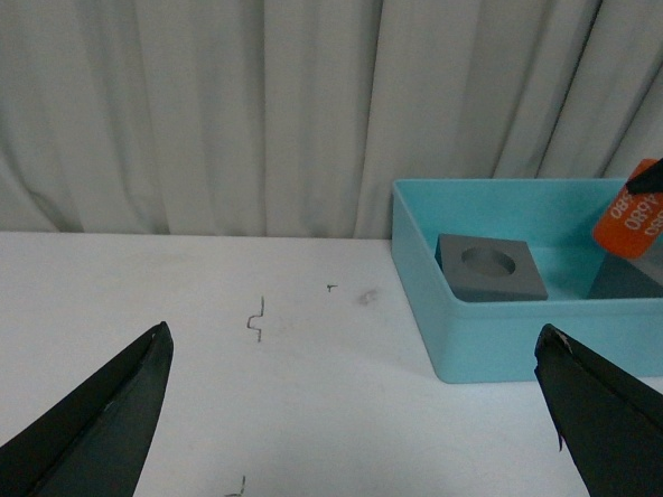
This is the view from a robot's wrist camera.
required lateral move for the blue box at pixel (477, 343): Right
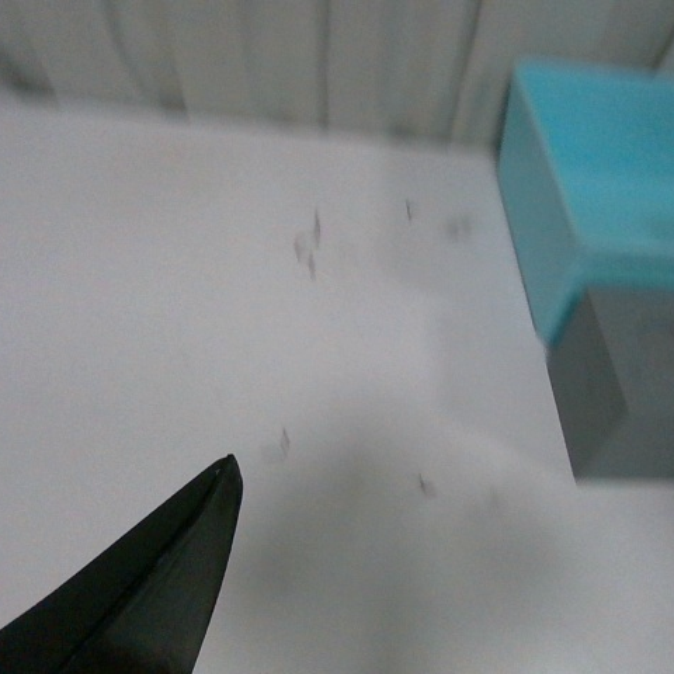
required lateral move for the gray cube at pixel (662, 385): Right
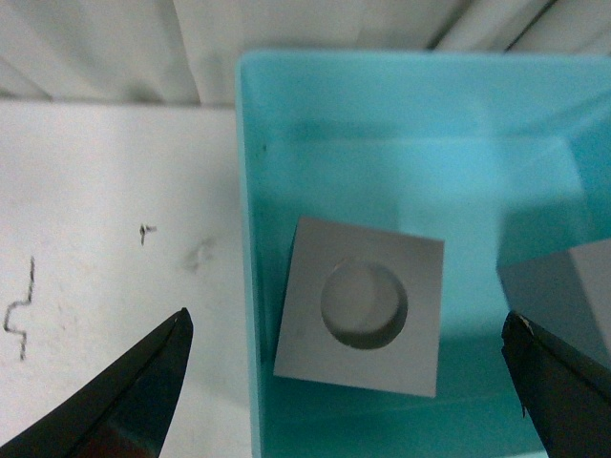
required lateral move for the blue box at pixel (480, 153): Right
